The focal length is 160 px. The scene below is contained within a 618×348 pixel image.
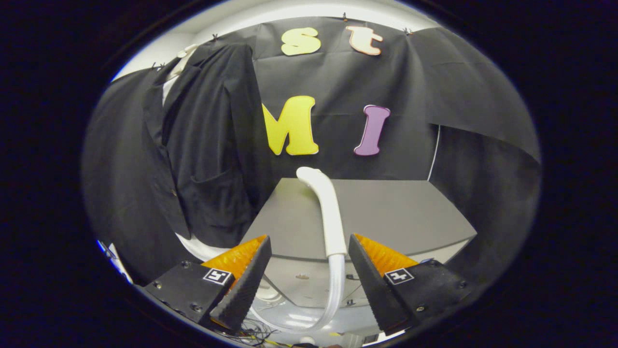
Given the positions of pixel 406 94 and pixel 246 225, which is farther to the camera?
pixel 406 94

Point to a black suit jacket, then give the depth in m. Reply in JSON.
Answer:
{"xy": [208, 145], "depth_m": 0.281}

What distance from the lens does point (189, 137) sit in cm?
26.9

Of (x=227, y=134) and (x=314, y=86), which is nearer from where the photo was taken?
(x=227, y=134)

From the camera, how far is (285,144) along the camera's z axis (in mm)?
712

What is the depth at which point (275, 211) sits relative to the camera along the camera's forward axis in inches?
13.63

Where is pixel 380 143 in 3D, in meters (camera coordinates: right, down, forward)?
(0.343, -0.191, 0.733)

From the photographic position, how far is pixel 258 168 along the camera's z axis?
38.0 cm

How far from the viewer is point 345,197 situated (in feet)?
1.268

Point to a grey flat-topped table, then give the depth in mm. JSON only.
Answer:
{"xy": [400, 213], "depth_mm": 298}

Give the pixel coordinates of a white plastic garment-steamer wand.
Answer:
[325, 213]

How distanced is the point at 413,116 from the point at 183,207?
1.029m

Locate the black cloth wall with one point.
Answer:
(434, 96)

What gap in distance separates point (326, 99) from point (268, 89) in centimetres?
28.0

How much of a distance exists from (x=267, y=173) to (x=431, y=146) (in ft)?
2.663

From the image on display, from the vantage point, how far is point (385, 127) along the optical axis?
26.93 inches

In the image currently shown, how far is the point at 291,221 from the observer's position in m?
0.312

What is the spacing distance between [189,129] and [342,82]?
2.155 feet

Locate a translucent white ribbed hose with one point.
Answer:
[337, 285]

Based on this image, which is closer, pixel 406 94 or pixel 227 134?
pixel 227 134

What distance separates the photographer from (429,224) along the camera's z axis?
0.243 m

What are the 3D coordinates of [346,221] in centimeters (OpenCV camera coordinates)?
(6.7, 10.5, 29.8)
